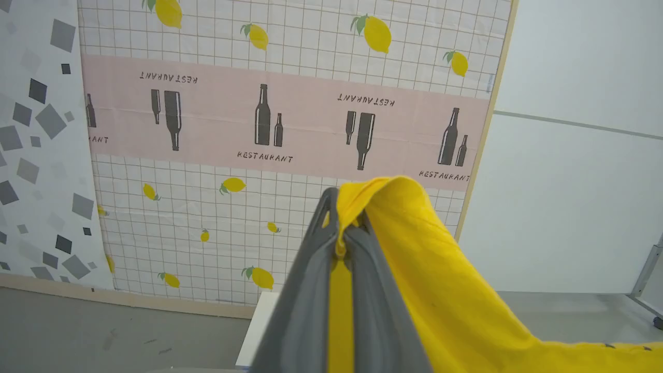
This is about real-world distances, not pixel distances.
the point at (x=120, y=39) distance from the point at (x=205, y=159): 40 cm.
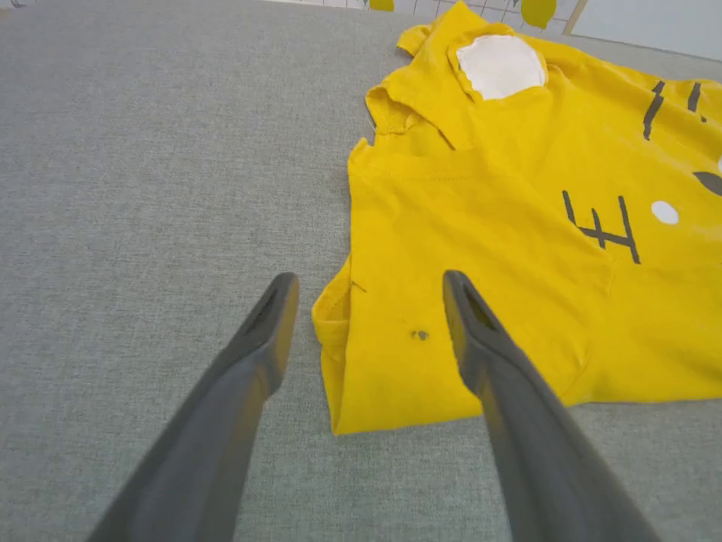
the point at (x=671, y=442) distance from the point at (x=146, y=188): 30 cm.
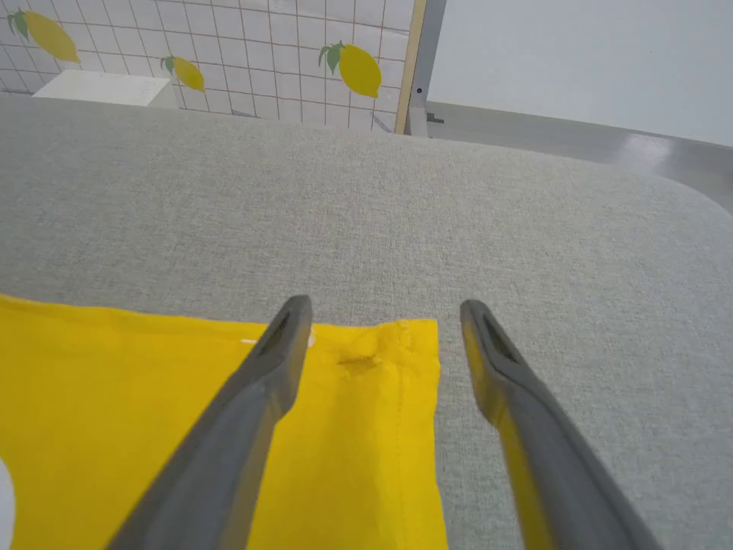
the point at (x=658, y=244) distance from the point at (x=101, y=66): 95 cm.
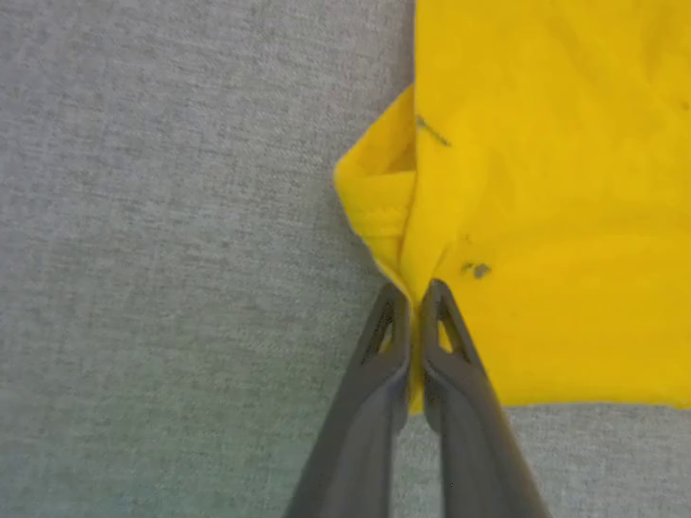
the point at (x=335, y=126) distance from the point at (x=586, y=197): 7 cm.
